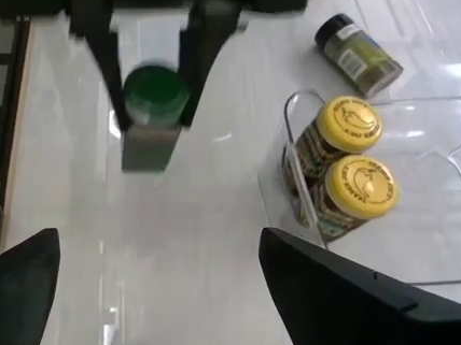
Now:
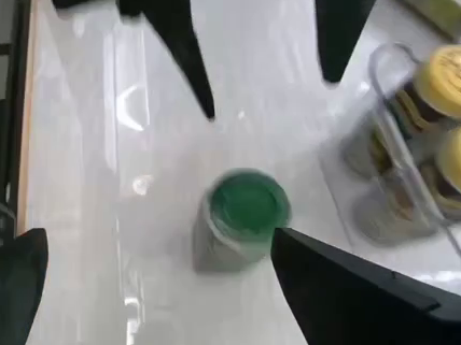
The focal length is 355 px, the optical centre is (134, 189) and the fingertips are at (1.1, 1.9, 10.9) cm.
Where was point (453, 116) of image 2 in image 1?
[342, 149]
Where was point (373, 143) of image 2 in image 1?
[288, 167]
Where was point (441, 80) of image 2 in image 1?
[332, 121]
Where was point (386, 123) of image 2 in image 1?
[292, 153]
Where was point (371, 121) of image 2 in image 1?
[289, 150]
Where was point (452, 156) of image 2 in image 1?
[333, 180]
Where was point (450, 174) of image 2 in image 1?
[332, 194]
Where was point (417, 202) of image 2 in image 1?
[309, 220]
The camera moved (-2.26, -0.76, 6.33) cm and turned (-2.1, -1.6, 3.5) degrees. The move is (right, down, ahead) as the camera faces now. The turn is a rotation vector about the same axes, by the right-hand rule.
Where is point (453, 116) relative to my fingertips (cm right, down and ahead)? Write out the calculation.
Match in image 1: (342, 149)
Lens distortion: small
Corrected for the turn = (342, 149) rotated by (2.1, 1.6, -3.5) degrees = (353, 122)
Parallax in x = 353 − 453 = -100 px
Pixels from centre = 353 − 134 = 219 px
Depth = (focal length × move right − pixels from centre × move ahead) ÷ parallax = (355 × (-2.26) − 219 × 6.33) ÷ (-100) = (-802.3 − 1386.27) ÷ (-100) = -2188.57 ÷ (-100) = 21.9 cm
Right of the camera ≈ 20.0 cm
Down from the camera ≈ -4.6 cm
From the fingertips = (right, down, depth) − fingertips = (20.0, -4.6, 21.9) − (1.1, 1.9, 10.9) = (18.9, -6.5, 11.0) cm
Between the fingers? no
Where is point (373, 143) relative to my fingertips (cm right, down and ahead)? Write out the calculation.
Match in image 1: (288, 167)
Lens distortion: small
Corrected for the turn = (288, 167) rotated by (2.1, 1.6, -3.5) degrees = (298, 144)
Parallax in x = 298 − 373 = -75 px
Pixels from centre = 298 − 134 = 164 px
Depth = (focal length × move right − pixels from centre × move ahead) ÷ parallax = (355 × (-2.26) − 164 × 6.33) ÷ (-75) = (-802.3 − 1038.12) ÷ (-75) = -1840.42 ÷ (-75) = 24.5 cm
Right of the camera ≈ 16.7 cm
Down from the camera ≈ -3.2 cm
From the fingertips = (right, down, depth) − fingertips = (16.7, -3.2, 24.5) − (1.1, 1.9, 10.9) = (15.6, -5.1, 13.6) cm
Between the fingers? no
